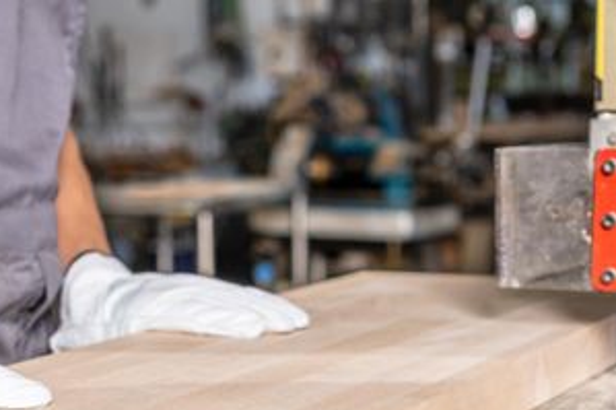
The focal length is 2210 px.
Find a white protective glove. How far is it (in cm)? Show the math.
Pixel: (161, 305)
Edges: (62, 299), (305, 314)
Span in pixels = √((305 - 62)² + (314 - 299)²) = 243 px
True span ≈ 23.9 cm
Depth = focal length · true span / span in pixels = 2210 · 23.9 / 243 = 217.4 cm
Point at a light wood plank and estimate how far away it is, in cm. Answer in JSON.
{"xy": [297, 402], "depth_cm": 177.5}
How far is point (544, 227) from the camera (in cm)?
198.8
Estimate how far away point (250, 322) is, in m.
2.092
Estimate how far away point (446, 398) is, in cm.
179.3
